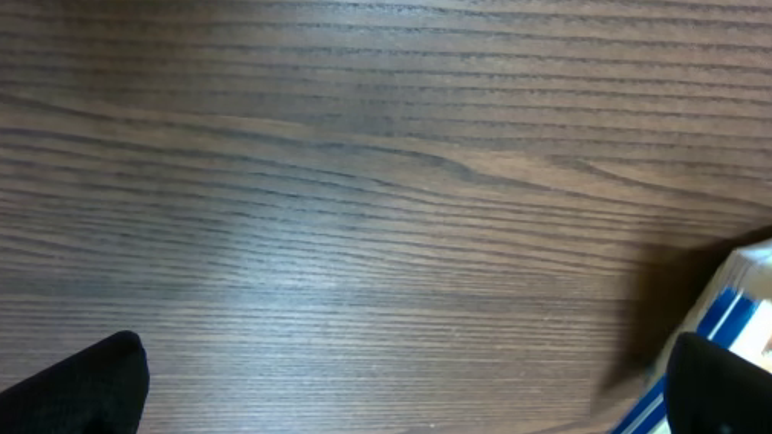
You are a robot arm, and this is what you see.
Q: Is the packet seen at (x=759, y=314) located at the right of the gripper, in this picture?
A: yes
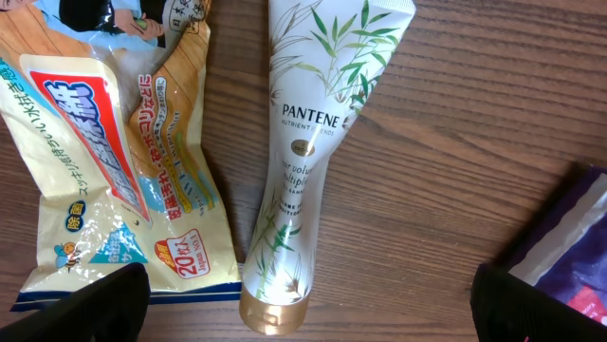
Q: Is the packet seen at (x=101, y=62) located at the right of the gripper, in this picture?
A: no
